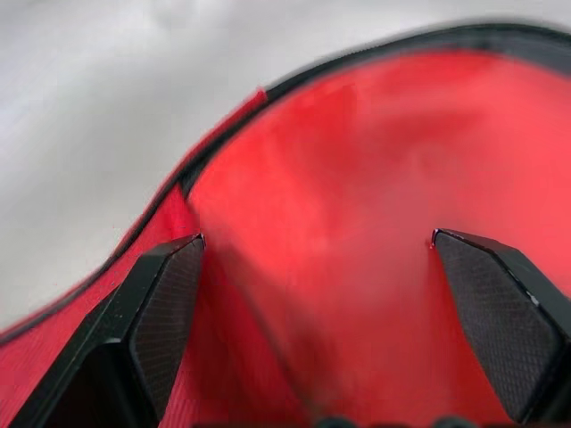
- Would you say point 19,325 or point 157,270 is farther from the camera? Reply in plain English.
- Seen from the camera, of point 19,325 and point 157,270 the further one is point 19,325.
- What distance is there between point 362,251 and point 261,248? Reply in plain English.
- The segment joining point 362,251 and point 261,248 has a length of 0.030m.
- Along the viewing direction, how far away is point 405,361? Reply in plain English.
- Measured from the camera, point 405,361 is 0.088m away.
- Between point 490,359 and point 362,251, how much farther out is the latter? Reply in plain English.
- Subtracting the depth of point 490,359 from that of point 362,251 gives 0.030m.
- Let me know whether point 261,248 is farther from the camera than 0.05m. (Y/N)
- Y
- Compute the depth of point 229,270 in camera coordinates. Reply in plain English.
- From the lens, point 229,270 is about 0.107m away.
